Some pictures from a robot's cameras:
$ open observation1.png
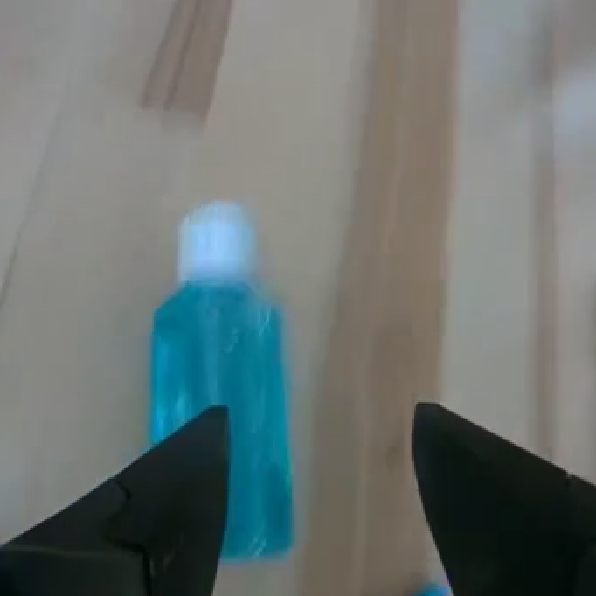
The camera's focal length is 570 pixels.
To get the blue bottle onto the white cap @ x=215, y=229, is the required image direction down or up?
up
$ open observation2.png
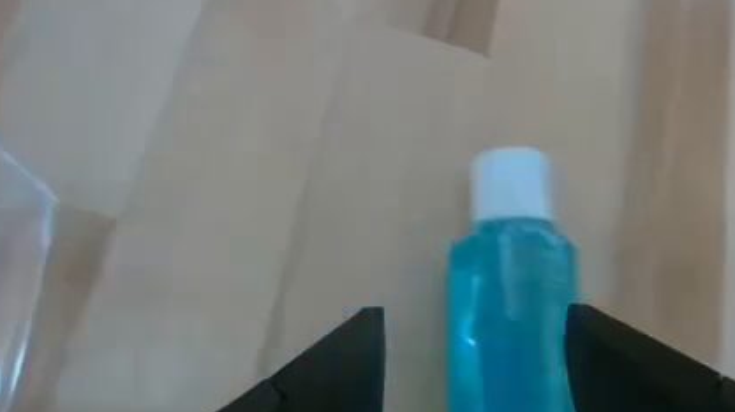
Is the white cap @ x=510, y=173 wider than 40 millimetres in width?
no
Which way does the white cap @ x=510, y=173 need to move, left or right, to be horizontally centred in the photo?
left
